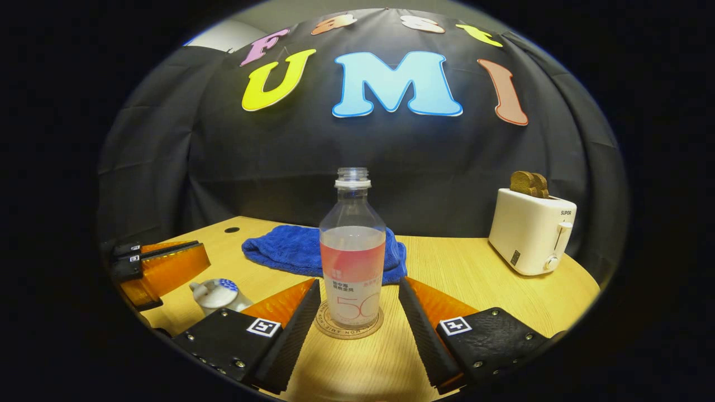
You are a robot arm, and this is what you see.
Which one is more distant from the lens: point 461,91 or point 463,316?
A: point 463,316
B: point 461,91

B

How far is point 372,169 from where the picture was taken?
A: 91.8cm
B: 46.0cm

B

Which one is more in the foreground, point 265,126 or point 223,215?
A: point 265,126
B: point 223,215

A

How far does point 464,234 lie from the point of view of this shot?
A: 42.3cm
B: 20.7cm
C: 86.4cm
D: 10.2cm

A

